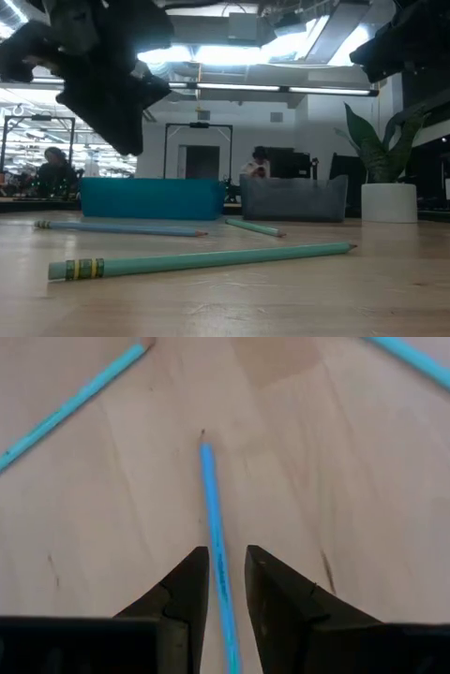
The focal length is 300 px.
> What's the camera's distance to the point at <378, 602>? Roughly is fine. Say it as you would aloud.
Eighteen centimetres
> What's the distance between the pencil seen at <213, 515> and the point at <16, 484>? Roughly is fine. Say it as you would aloud.
Fourteen centimetres
> For this image, determine the depth of the pencil seen at <213, 515>. Roughly is fine. Say it as you would aloud.
Nineteen centimetres
> Is the camera more than 25 centimetres away from the point at <447, 597>?
No
> The point at <11, 581> is how far from the camera? Roughly is fine. Say it as you would aloud.
Nineteen centimetres
> Depth estimate for the point at <280, 522>, please. Roughly is fine. Say it as you would aloud.
Nineteen centimetres
> Estimate how far from the lens the point at <16, 484> is. Roughly is fine. Say it as you would aloud.
Nineteen centimetres
> distance the point at <299, 562> and the point at <447, 597>
Roughly is fine. Say it as you would aloud.
Eight centimetres
